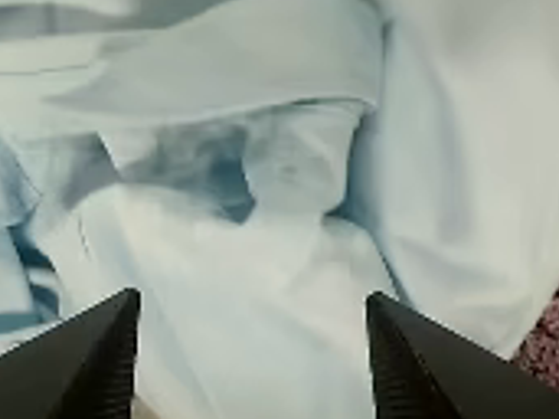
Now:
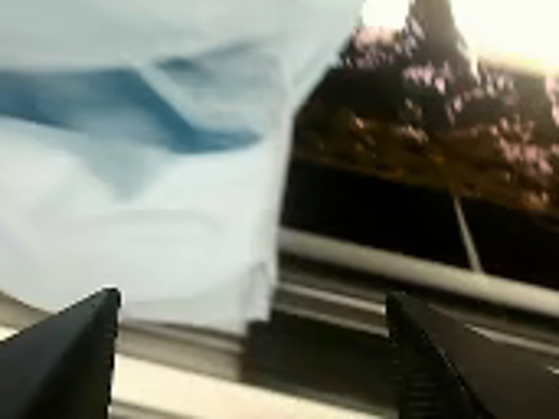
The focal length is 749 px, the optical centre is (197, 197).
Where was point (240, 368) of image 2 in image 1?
out of view
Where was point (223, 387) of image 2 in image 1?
out of view
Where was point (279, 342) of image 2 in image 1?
out of view
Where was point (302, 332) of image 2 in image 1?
out of view
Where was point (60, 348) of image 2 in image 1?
on the gripper
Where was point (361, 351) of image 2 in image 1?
out of view
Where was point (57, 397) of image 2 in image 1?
on the gripper
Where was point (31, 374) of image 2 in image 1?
on the gripper
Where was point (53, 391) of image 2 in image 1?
on the gripper
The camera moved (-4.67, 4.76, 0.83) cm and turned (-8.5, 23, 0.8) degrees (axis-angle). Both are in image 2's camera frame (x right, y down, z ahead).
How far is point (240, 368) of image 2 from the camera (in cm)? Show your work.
In image 1: out of view, so can't triangulate
Estimated depth: about 39.1 cm
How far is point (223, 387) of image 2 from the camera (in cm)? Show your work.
In image 1: out of view, so can't triangulate
Estimated depth: about 40.0 cm
